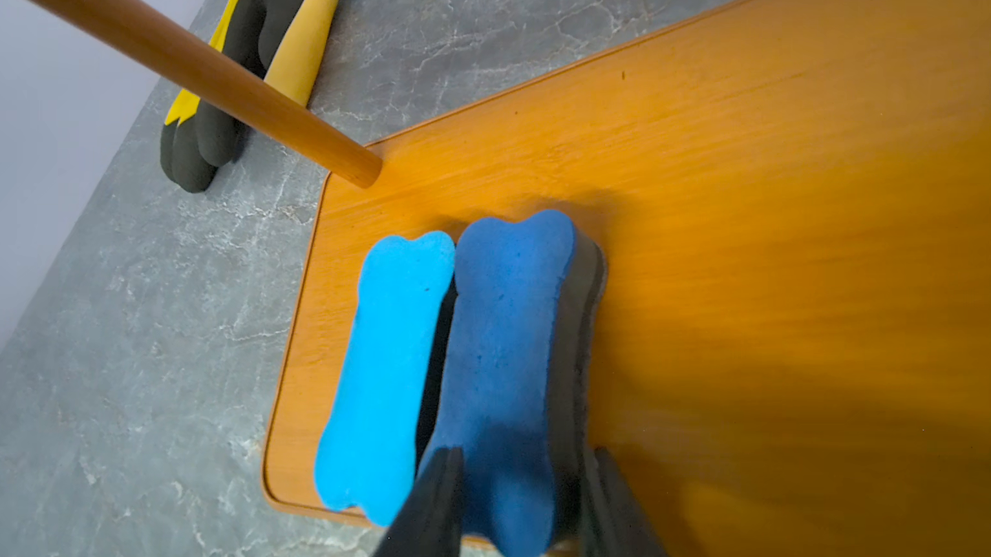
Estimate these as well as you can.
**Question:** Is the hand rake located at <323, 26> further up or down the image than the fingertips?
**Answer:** In the image, the hand rake located at <323, 26> appears further up.

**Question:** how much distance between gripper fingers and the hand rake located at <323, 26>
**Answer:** Close to 0.268 metres.

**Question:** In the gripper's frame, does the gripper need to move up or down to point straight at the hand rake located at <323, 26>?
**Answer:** It's up.

